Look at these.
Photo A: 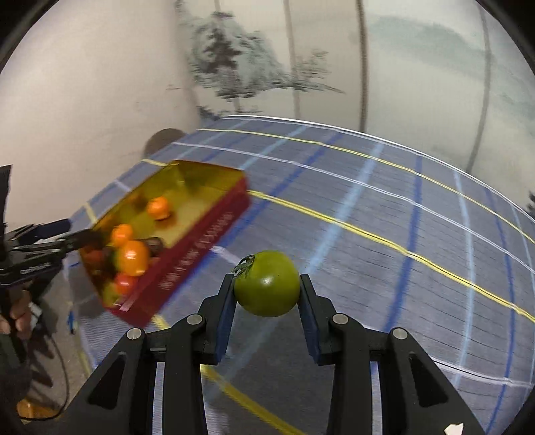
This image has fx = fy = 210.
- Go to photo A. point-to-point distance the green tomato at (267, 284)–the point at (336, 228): 174 millimetres
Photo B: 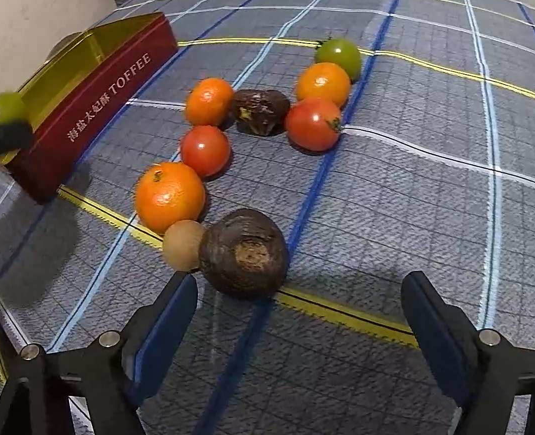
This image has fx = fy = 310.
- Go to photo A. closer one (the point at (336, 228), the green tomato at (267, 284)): The green tomato at (267, 284)
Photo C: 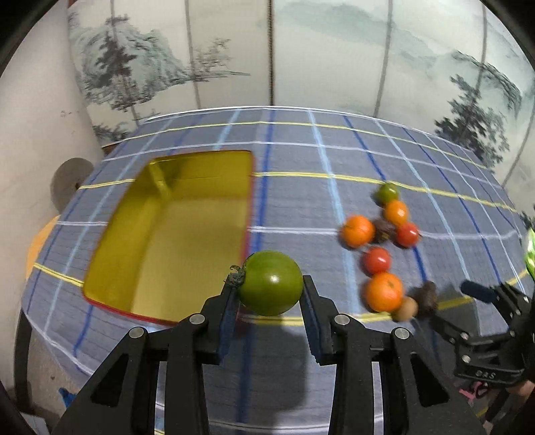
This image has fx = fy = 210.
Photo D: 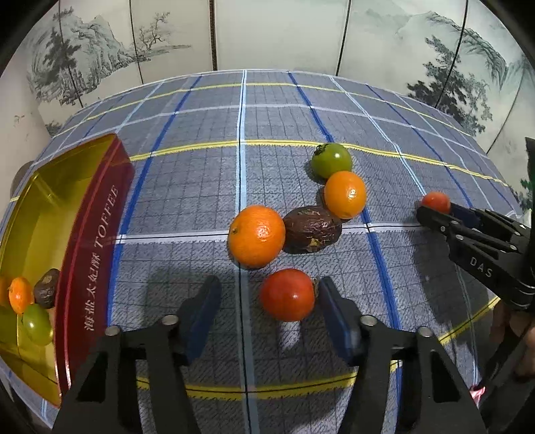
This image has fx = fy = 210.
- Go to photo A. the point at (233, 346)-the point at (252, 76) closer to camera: The point at (233, 346)
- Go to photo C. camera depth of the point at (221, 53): 708 millimetres
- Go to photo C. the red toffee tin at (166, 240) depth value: 240 millimetres
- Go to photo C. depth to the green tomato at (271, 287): 97 millimetres
